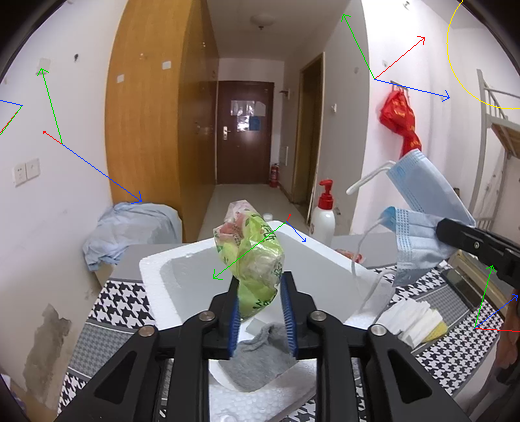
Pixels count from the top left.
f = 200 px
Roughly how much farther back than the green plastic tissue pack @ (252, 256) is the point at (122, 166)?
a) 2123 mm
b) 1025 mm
b) 1025 mm
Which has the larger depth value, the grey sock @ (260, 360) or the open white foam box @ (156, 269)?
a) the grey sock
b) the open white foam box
a) the grey sock
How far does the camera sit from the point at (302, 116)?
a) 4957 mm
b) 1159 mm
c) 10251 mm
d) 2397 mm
d) 2397 mm
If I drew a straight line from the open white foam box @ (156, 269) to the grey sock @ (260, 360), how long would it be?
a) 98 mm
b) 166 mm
b) 166 mm
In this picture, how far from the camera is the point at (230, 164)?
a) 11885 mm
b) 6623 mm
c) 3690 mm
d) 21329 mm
c) 3690 mm
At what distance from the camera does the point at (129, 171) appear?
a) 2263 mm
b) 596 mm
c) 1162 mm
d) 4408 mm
c) 1162 mm
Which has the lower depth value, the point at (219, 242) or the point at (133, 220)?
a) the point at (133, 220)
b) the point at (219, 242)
b) the point at (219, 242)
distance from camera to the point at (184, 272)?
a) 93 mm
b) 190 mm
b) 190 mm
